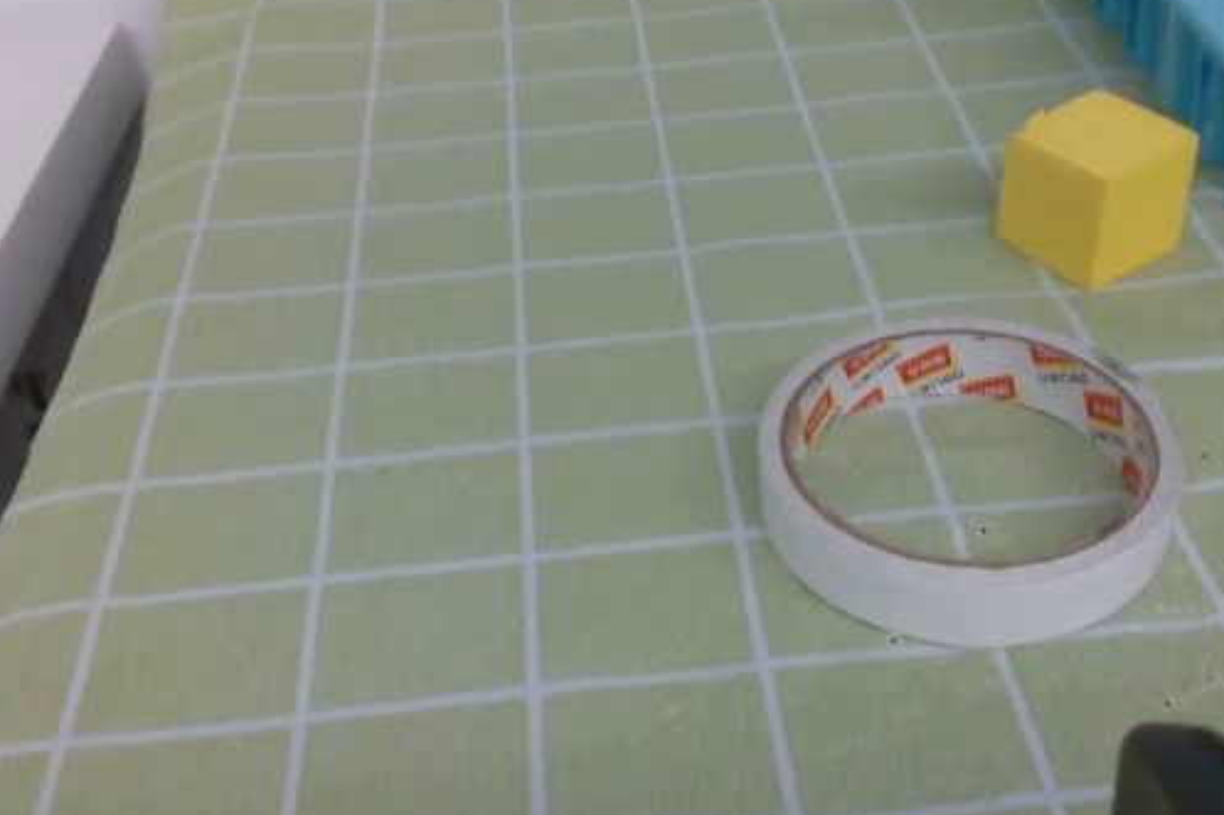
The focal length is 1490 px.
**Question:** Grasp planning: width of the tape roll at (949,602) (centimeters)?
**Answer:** It measures about 9.0 cm.

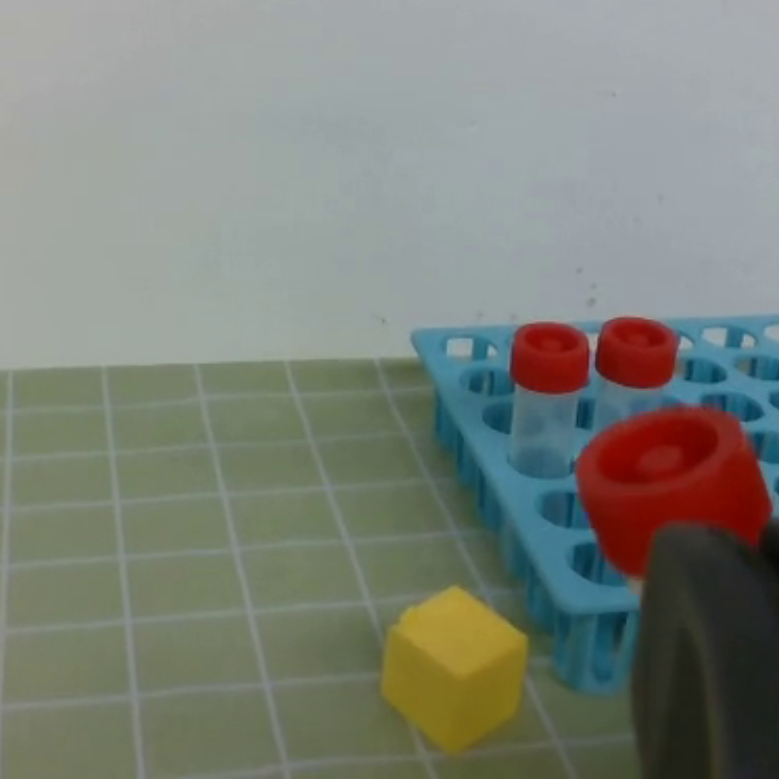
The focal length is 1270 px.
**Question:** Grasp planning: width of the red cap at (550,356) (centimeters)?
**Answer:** It measures about 2.9 cm.

